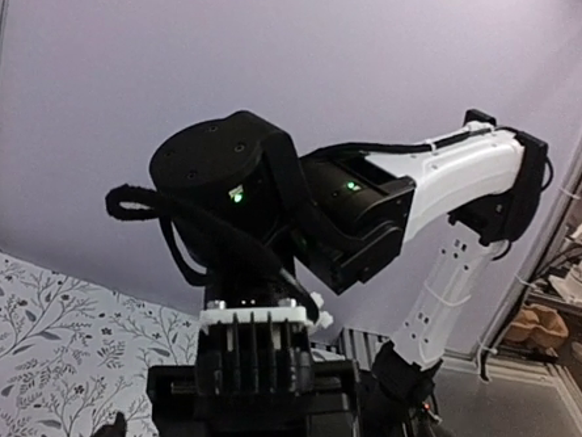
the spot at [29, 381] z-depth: 49.1 centimeters
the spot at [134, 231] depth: 74.5 centimeters
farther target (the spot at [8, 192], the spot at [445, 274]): the spot at [8, 192]
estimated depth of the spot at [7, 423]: 42.2 centimeters
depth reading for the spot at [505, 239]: 44.7 centimeters
